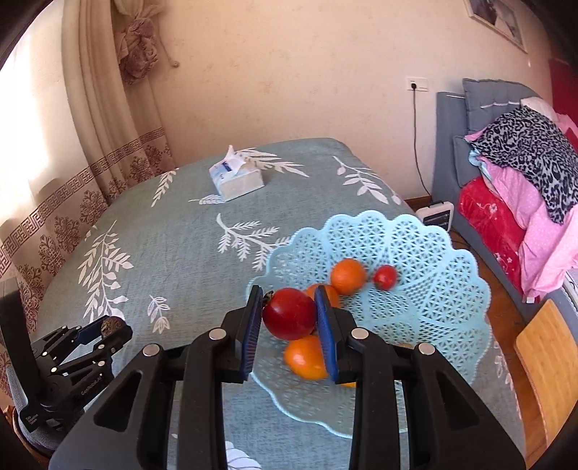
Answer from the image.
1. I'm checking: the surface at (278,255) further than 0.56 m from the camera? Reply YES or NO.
NO
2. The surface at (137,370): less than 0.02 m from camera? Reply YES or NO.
NO
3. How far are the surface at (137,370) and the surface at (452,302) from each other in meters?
0.232
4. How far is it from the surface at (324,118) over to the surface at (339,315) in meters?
1.246
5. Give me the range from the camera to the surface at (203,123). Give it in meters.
1.065
